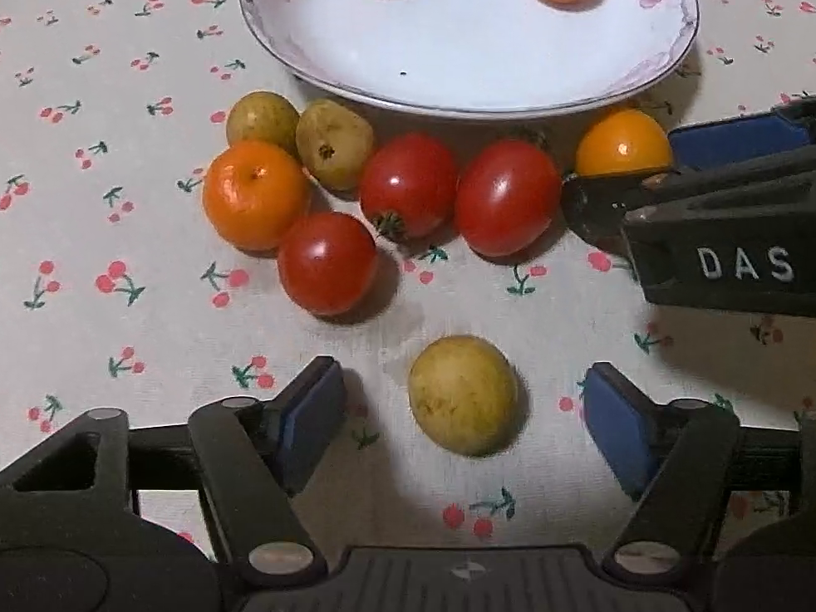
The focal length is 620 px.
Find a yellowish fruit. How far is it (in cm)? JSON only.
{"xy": [462, 383], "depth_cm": 14.7}
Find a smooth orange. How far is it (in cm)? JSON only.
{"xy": [254, 192], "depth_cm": 17.4}
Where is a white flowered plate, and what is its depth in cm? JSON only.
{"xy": [462, 46], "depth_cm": 24.1}
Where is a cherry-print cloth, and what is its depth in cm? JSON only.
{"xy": [33, 266], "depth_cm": 17.3}
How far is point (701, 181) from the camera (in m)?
0.13
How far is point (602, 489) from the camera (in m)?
0.15
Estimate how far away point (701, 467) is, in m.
0.08
